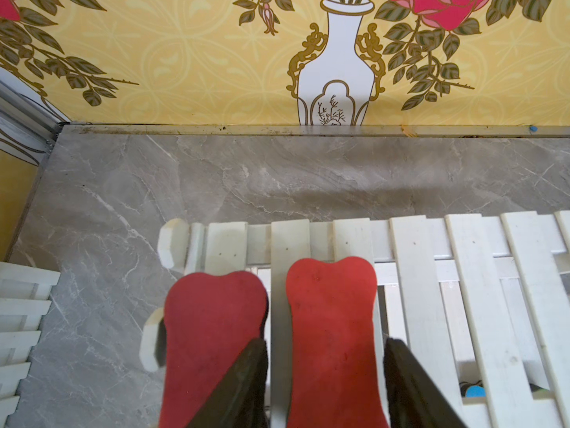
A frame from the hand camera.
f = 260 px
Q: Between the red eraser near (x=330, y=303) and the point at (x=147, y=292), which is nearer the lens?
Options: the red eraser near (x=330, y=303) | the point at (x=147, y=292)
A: the red eraser near (x=330, y=303)
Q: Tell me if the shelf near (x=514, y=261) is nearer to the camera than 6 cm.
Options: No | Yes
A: No
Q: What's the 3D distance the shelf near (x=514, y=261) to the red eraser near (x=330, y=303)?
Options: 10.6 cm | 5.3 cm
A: 10.6 cm
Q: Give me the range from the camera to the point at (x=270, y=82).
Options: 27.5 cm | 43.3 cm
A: 43.3 cm
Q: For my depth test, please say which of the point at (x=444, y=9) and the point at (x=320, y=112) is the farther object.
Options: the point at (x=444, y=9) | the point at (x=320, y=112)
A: the point at (x=320, y=112)
